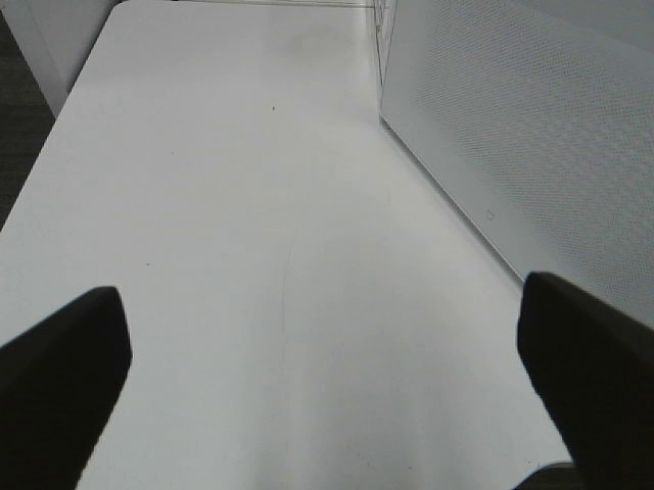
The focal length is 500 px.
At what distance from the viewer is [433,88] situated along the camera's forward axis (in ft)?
1.463

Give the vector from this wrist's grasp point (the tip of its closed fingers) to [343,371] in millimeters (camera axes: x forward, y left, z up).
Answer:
(257, -14, -79)

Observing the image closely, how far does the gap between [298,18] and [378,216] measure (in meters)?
0.360

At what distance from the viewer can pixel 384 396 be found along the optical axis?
1.203ft

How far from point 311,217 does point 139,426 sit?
0.221 m

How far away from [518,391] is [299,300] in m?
0.178

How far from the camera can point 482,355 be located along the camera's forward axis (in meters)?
0.389

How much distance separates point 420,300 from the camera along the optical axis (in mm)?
418

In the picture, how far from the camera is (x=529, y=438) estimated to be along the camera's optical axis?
352 millimetres

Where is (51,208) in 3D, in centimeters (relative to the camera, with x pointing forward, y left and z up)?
(46.9, 25.2, 1.3)

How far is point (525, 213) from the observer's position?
1.281 feet

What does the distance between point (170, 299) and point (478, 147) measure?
11.08 inches

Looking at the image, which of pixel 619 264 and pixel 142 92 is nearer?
pixel 619 264

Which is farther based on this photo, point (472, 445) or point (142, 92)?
point (142, 92)

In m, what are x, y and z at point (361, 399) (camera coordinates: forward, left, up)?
(0.365, -0.026, -0.128)

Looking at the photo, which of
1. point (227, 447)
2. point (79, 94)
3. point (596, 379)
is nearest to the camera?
point (596, 379)

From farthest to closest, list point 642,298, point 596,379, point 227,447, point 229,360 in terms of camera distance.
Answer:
point 229,360 → point 227,447 → point 642,298 → point 596,379

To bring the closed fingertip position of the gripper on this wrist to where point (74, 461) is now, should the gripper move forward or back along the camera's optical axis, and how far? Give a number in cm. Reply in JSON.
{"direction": "back", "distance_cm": 2.3}

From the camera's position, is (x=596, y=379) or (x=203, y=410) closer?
(x=596, y=379)

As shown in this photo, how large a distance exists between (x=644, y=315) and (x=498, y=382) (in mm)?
110

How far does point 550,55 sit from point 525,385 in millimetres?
232

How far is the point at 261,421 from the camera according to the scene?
35.3cm

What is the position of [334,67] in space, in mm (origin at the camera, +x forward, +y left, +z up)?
(624, -12, 191)

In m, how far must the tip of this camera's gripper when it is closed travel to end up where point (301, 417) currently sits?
0.258

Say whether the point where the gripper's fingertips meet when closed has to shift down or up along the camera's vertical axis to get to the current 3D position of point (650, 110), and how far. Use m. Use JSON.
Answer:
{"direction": "up", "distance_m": 0.092}

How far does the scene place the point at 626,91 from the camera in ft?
0.920

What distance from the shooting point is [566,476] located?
13.36 inches
